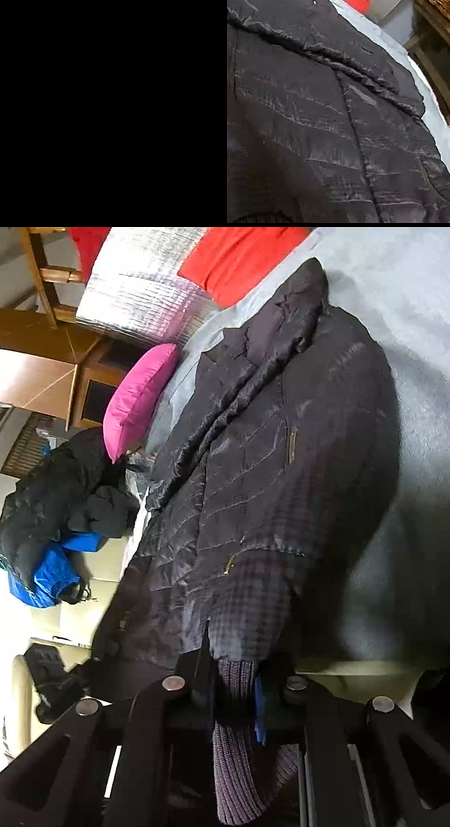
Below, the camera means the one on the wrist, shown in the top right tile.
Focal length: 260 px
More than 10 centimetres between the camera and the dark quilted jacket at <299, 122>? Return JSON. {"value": true}
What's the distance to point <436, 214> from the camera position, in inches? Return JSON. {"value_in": 12.5}
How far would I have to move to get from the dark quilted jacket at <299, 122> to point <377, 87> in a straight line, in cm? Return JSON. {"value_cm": 23.3}
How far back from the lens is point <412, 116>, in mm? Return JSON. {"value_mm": 521}
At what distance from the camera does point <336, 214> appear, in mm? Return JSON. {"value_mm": 222}
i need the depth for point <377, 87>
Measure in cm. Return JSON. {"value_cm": 46.0}
